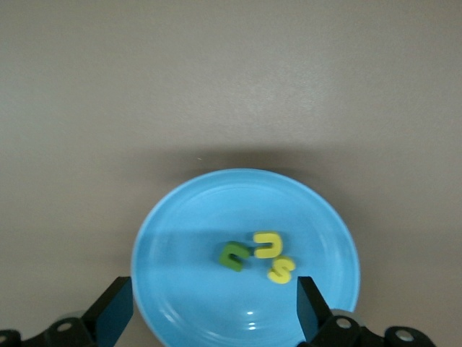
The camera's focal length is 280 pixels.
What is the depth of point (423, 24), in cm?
22.0
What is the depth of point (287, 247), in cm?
25.1
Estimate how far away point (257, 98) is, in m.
0.24
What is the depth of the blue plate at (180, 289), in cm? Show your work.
Actual size ≈ 19.1 cm
Edges: (132, 258), (357, 258)
Size in the image = 357 − 132 = 225 px
Distance = focal length × actual size / size in the image = 280 × 19.1 / 225 = 23.8 cm
